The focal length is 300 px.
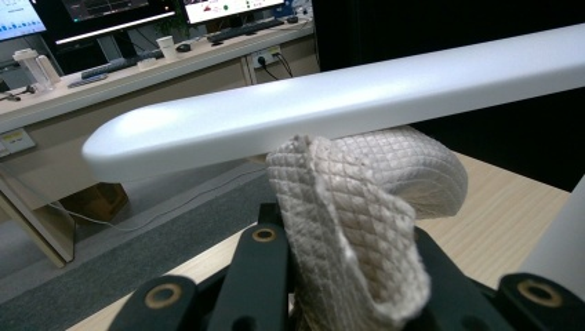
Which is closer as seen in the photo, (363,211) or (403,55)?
(363,211)

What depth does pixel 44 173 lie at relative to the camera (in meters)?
1.300

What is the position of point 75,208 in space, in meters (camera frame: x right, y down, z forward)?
(-1.203, 0.238, 1.647)

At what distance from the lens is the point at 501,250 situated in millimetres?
384

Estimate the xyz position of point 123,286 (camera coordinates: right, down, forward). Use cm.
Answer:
(-73.9, 52.7, 130.2)

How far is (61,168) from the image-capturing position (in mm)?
1328

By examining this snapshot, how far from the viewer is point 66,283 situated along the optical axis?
4.543 feet

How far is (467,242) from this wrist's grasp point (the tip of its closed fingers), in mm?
383

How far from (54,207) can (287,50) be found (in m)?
1.462

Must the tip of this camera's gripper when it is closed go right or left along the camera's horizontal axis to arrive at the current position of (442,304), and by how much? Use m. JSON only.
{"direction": "right", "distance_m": 0.019}

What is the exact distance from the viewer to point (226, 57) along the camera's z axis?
148.4 cm

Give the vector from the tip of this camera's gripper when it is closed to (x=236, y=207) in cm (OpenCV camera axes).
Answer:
(-31.0, 21.7, 150.9)

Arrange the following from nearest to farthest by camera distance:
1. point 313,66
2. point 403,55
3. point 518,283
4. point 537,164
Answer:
point 518,283 → point 537,164 → point 403,55 → point 313,66

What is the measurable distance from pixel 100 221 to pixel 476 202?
182.3 cm

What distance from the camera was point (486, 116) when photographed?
1.145 metres

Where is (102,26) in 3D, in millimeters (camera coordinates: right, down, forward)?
(-976, -718, 1531)

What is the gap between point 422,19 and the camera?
116.2 centimetres

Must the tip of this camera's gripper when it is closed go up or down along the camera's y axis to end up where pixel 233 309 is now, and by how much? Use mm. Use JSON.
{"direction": "down", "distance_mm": 20}

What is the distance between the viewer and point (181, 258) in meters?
1.380

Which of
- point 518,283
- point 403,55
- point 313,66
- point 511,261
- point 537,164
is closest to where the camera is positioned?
point 518,283

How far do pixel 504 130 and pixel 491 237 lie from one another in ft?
3.008

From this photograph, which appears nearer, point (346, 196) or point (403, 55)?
point (346, 196)

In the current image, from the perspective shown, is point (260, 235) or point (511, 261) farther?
point (511, 261)

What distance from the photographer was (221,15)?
177.2 cm

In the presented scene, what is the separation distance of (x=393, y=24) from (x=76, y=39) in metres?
1.535

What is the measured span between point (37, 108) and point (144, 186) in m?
0.897

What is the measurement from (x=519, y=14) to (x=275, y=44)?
106.4 cm
